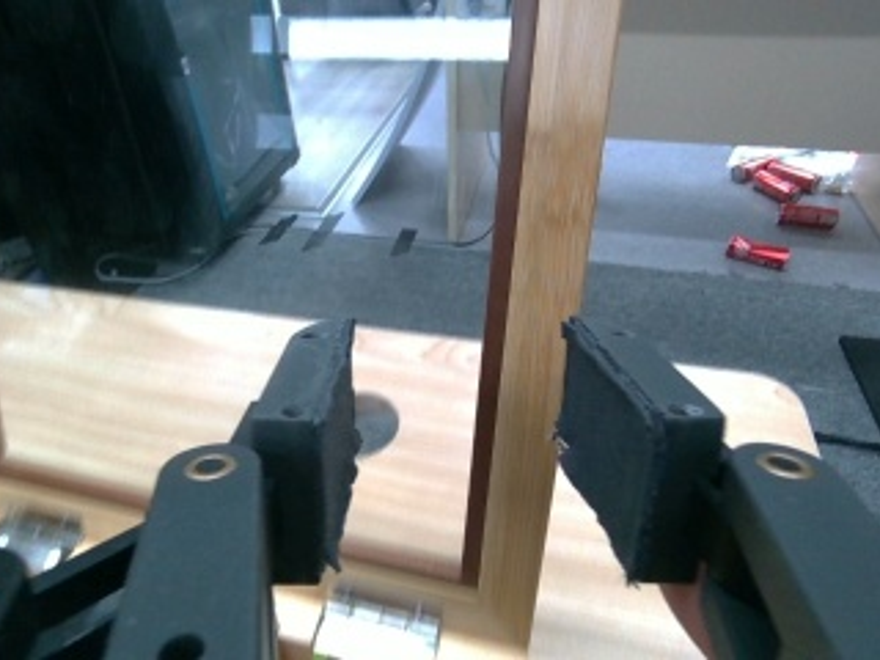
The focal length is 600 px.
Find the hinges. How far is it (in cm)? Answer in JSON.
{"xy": [380, 620], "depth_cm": 19.2}
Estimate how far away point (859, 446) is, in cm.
110.9
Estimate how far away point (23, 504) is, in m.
0.23
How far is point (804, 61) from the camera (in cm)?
123.9
